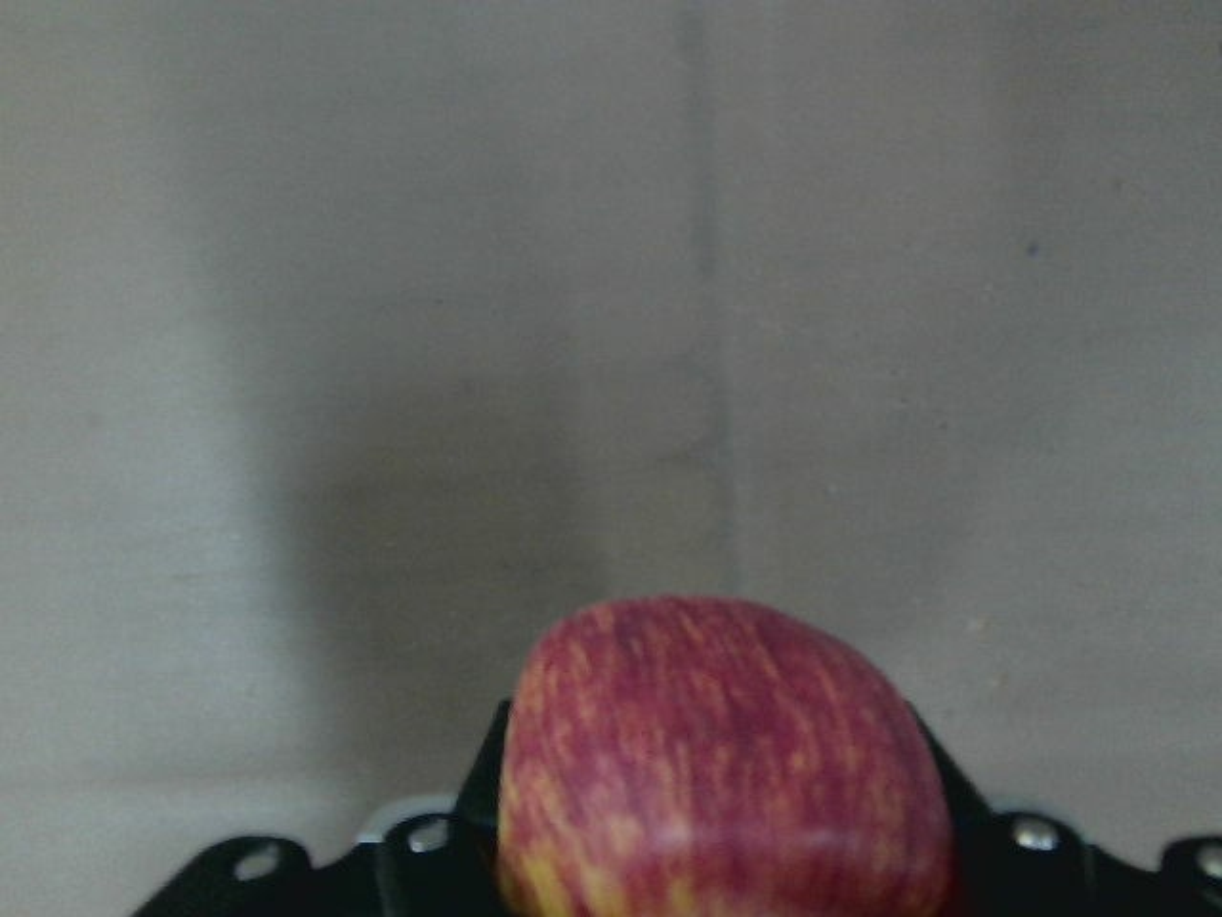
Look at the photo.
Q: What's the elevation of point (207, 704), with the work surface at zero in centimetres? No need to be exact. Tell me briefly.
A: It's 0 cm up.
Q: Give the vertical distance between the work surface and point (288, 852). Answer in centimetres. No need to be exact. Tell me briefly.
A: It's 10 cm up.
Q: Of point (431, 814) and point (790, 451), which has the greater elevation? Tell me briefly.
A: It's point (431, 814).
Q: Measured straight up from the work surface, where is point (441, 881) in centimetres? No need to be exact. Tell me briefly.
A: It's 11 cm up.
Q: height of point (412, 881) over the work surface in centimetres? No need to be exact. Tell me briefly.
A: It's 11 cm up.
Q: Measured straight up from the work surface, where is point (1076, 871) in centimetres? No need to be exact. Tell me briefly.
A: Its height is 10 cm.
